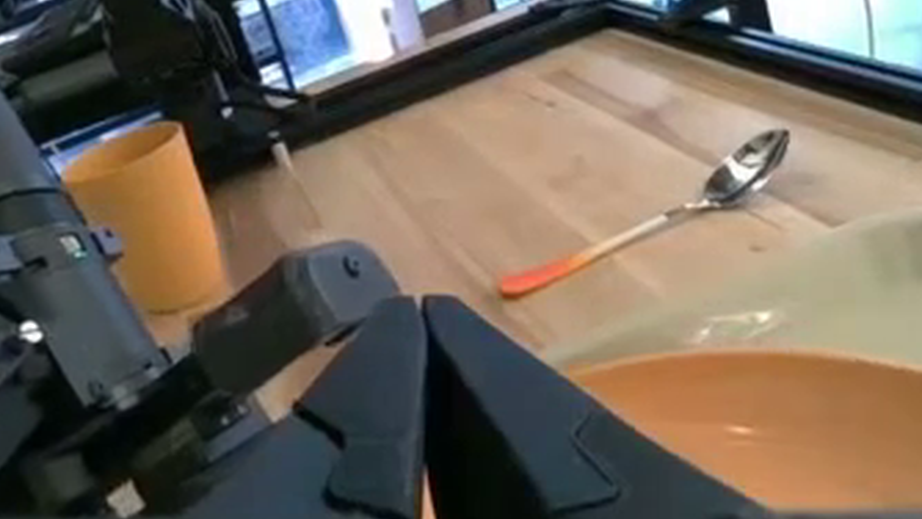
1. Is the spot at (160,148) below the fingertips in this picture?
no
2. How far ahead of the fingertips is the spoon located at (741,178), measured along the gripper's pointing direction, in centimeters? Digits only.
35.2
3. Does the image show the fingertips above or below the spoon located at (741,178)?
below
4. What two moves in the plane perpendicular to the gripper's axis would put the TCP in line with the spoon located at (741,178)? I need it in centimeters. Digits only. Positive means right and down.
+20.1, +11.2
